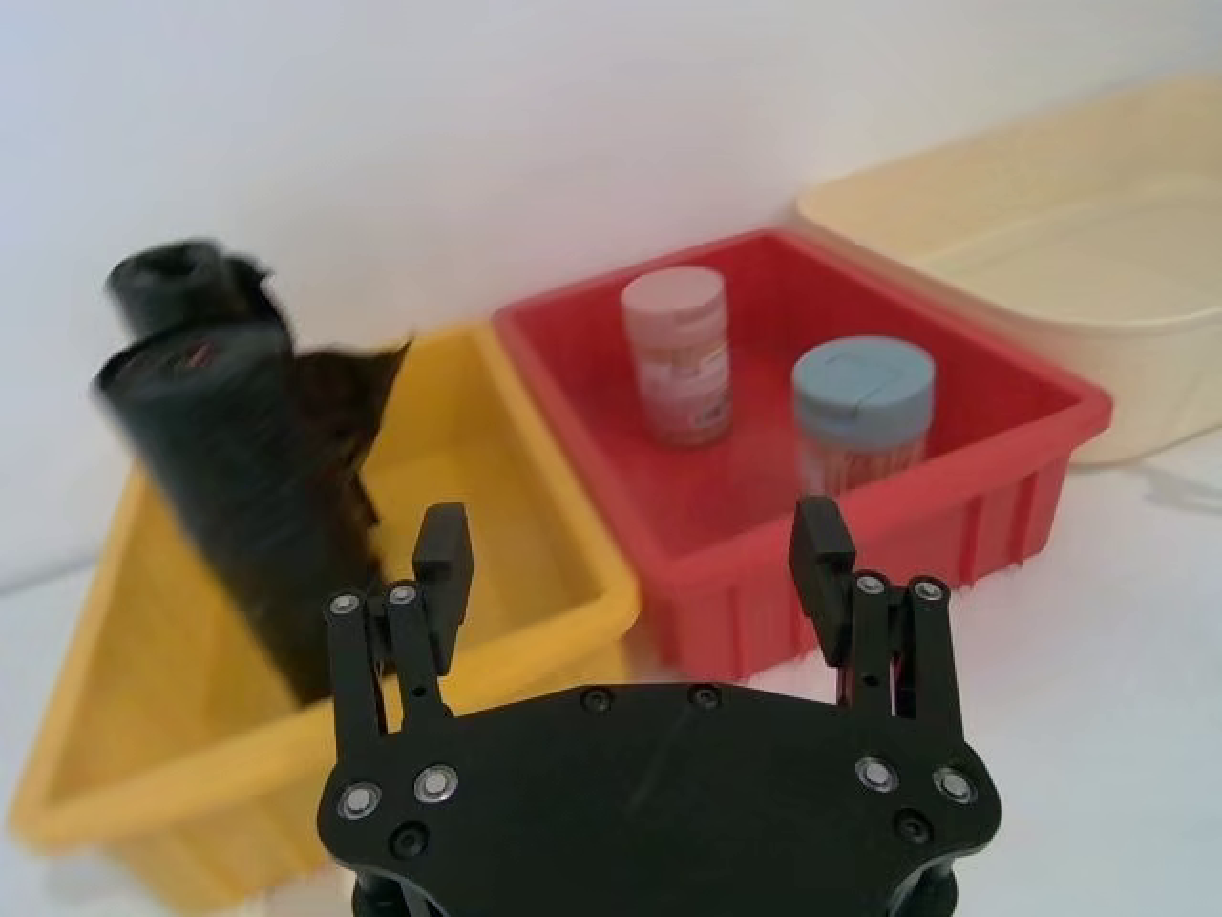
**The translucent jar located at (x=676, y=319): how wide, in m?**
Approximately 0.047 metres.

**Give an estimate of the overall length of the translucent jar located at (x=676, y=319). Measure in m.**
About 0.092 metres, I think.

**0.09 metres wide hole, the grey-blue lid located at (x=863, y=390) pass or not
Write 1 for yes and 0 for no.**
1

